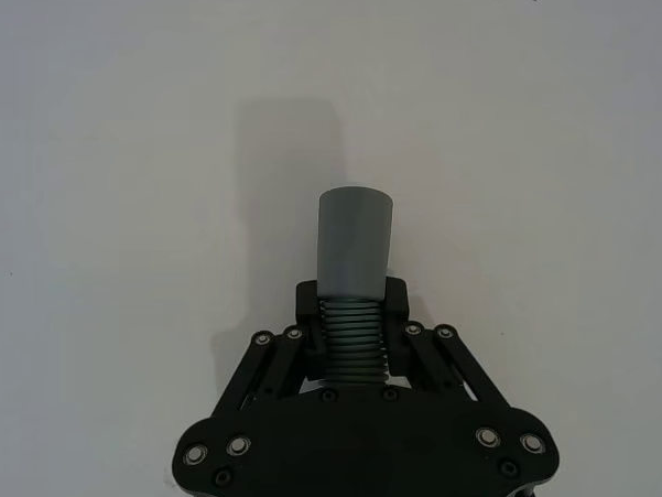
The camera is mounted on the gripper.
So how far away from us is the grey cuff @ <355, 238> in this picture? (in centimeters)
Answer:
~16.7 cm.
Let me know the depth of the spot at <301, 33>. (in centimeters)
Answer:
~20.6 cm.
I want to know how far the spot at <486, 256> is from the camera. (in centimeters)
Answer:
~18.9 cm.
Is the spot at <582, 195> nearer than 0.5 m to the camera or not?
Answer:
Yes.
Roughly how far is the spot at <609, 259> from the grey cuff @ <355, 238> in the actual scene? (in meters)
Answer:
~0.117 m.
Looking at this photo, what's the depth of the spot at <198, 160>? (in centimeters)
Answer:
~19.5 cm.
